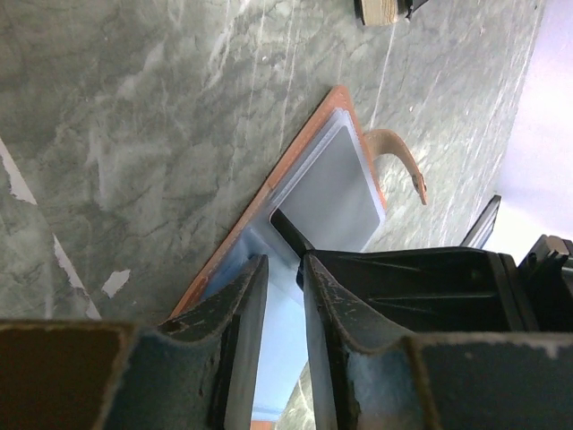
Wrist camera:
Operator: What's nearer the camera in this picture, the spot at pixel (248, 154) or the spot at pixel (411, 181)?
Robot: spot at pixel (248, 154)
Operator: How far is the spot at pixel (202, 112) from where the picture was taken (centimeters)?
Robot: 11.1
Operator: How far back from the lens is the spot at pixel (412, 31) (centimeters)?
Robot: 19.8
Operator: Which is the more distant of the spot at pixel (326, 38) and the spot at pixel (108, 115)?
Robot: spot at pixel (326, 38)
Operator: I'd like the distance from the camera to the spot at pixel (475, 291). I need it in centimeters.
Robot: 13.9
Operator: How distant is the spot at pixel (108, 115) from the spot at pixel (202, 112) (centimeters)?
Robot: 2.9
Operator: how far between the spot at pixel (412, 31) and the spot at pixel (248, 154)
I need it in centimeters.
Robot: 13.6
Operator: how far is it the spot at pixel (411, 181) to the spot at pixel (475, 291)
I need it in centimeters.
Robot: 14.3
